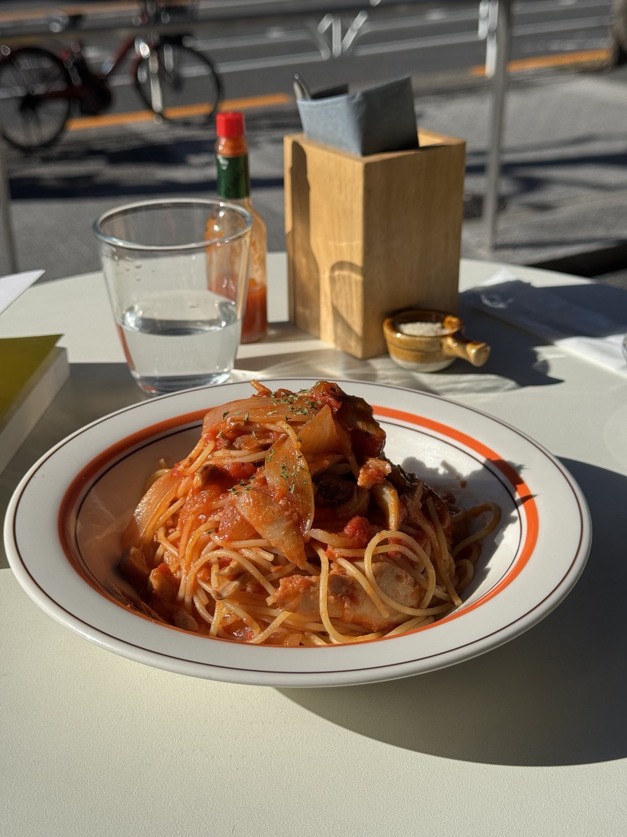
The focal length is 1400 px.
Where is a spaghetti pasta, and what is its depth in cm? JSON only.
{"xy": [297, 528], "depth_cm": 62.2}
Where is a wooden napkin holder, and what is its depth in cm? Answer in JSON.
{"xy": [370, 237], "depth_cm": 81.0}
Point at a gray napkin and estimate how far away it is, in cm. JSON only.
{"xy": [363, 119], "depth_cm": 80.0}
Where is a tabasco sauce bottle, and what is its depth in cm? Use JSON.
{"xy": [241, 196], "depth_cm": 82.6}
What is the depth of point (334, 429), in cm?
64.0
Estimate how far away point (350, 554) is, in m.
0.62
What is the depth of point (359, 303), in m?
0.83
